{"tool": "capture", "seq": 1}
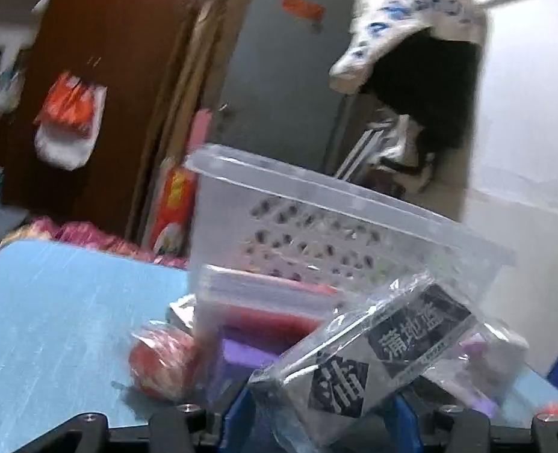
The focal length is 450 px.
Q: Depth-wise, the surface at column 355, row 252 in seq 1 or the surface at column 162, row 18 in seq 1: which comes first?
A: That's the surface at column 355, row 252 in seq 1.
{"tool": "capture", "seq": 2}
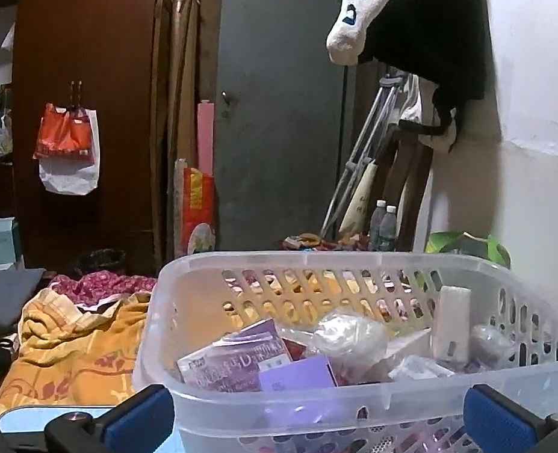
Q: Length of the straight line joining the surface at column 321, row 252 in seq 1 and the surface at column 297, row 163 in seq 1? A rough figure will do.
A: The distance is about 2.6 meters.
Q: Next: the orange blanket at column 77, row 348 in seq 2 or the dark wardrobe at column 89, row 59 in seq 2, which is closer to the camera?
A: The orange blanket is nearer.
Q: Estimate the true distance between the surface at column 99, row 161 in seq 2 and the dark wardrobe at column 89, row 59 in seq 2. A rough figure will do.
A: It's about 0.5 meters.
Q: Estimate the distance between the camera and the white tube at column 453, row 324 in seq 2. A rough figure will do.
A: 0.3 meters, roughly.
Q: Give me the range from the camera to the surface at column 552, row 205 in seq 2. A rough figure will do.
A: I'd say 0.9 meters.
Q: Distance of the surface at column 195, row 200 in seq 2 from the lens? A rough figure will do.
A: I'd estimate 2.5 meters.
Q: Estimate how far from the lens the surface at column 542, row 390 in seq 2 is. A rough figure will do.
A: I'd estimate 0.2 meters.
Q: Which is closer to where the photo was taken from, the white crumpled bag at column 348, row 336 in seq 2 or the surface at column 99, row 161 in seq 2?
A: The white crumpled bag at column 348, row 336 in seq 2 is closer.
